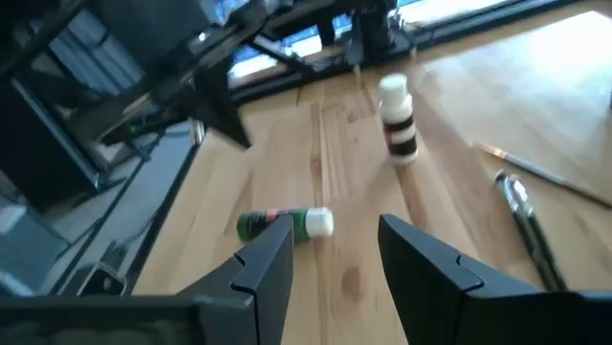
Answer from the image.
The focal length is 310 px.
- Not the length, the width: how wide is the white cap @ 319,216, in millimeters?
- Just about 27 mm.
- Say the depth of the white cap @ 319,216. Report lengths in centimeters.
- About 30.6 cm from the camera.
